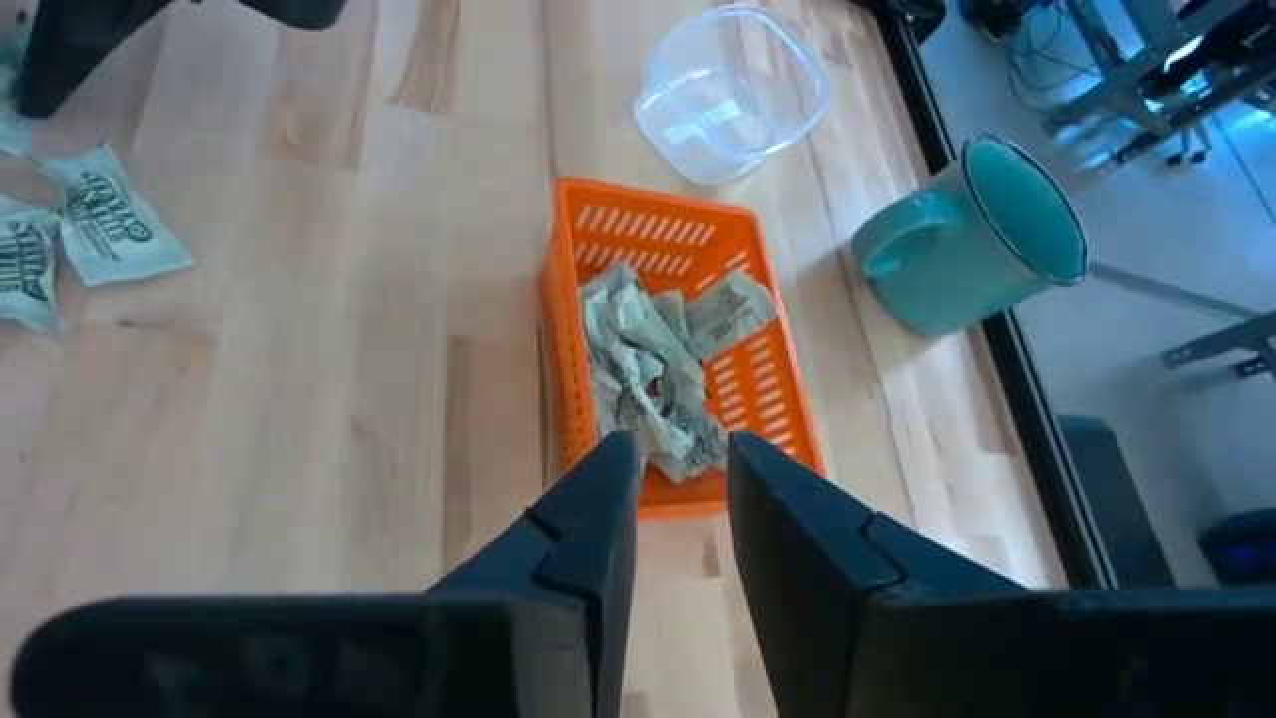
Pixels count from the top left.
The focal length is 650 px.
Operator: Making a collage where they overlap and the real depth order is kept, which of the green cup or the flatter packet near (122, 246) goes in front?
Robot: the flatter packet
Operator: Which side edge of the image is the flatter packet near (122, 246) not nearer to than the green cup, left or right?
Robot: right
Operator: Counting the green cup and the flatter packet near (122, 246), how many lie further left in the image than the flatter packet near (122, 246): none or one?
Robot: none
Operator: Suppose a lens blur is added that grows stronger with distance from the camera. Which of the flatter packet near (122, 246) or the green cup would be more blurred?
Robot: the green cup
